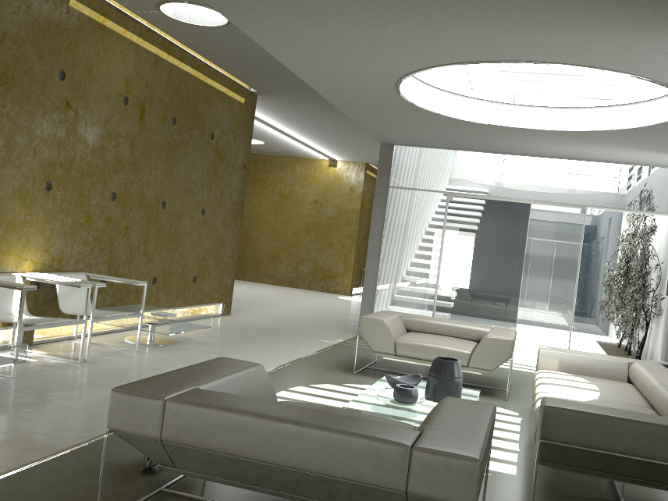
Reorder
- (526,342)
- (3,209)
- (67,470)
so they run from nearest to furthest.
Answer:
(67,470)
(3,209)
(526,342)

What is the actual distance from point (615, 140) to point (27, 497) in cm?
644

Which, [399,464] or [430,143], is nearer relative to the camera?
[399,464]

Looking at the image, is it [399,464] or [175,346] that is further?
[175,346]

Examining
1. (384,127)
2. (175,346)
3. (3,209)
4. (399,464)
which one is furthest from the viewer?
(384,127)

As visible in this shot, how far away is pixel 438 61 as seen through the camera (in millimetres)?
5153

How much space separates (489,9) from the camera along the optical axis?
156 inches

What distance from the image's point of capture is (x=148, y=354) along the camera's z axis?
6556mm

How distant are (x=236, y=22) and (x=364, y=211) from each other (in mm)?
12716

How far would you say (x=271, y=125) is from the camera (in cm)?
1300

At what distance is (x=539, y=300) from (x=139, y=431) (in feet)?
23.0

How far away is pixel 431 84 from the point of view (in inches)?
271

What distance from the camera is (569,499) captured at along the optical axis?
12.5 feet

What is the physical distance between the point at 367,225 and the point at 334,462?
1544 cm

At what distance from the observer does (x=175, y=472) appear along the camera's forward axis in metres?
2.91

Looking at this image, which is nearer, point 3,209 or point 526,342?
point 3,209

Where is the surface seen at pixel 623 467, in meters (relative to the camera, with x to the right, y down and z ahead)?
(1.45, 1.09, 3.44)

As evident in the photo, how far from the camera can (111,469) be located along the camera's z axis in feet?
11.4

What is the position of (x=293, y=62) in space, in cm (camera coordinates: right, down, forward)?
(-34, -156, 576)

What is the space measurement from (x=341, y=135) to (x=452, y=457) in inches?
439

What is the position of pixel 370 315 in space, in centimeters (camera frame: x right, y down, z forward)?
(36, 65, 689)

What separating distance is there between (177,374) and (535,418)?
212 cm

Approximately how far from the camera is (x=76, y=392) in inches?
192
